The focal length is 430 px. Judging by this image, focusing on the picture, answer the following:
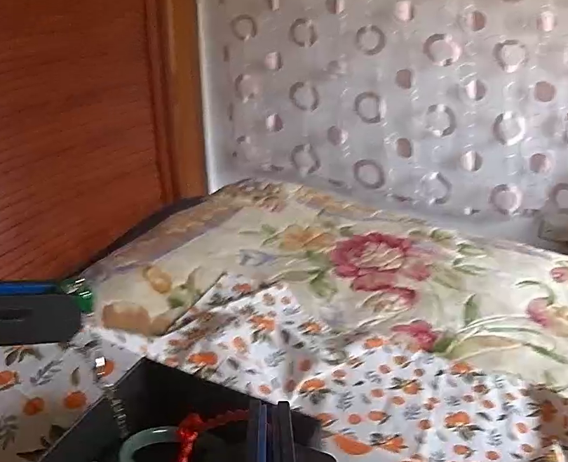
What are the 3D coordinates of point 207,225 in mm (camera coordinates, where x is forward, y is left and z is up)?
(1175, 209, 19)

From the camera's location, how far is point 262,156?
2.264 meters

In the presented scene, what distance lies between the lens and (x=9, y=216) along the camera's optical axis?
2.757ft

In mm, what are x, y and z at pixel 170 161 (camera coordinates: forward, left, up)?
(1334, 357, 229)

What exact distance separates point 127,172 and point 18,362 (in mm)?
924

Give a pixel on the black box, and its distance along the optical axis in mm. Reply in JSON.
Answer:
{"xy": [159, 390], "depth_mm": 257}

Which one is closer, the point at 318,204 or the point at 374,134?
the point at 318,204

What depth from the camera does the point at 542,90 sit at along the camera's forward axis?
1537mm

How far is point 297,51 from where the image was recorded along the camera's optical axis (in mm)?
1971

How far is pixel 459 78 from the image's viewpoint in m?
1.697

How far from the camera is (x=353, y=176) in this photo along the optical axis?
2.090m

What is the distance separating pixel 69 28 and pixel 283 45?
4.153 ft

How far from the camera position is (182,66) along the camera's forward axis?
205.4cm

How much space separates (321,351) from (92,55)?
0.917m

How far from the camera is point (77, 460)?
0.205 meters

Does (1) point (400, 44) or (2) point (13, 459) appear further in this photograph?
(1) point (400, 44)

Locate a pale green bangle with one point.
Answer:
(150, 460)

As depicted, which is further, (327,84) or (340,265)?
(327,84)

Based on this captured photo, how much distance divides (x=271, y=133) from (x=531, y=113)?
50.00 inches
